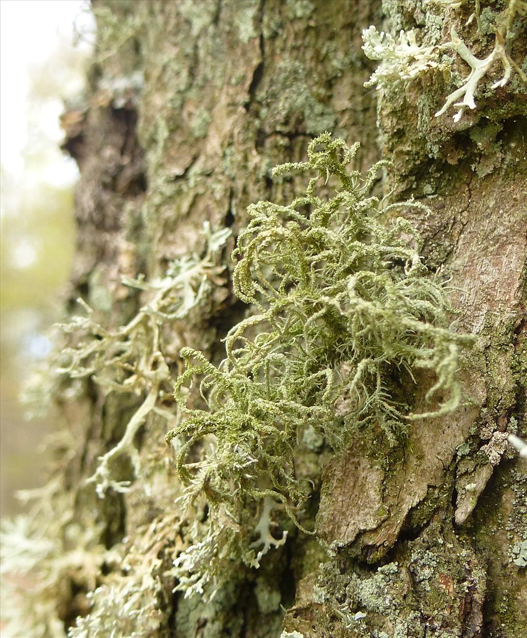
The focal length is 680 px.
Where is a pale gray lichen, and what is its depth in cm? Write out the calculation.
Pixel: (133, 351)
Edges: (89, 481), (208, 224)
Apparent span = √((208 − 89)² + (481 − 224)²) = 283 px
Physical span ≈ 4.5 cm
Distance from the camera = focal length × physical span / apparent span = 680 × 4.5 / 283 = 10.8 cm
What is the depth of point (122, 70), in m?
0.139
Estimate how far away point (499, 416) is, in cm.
8.3
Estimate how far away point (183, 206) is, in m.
0.114
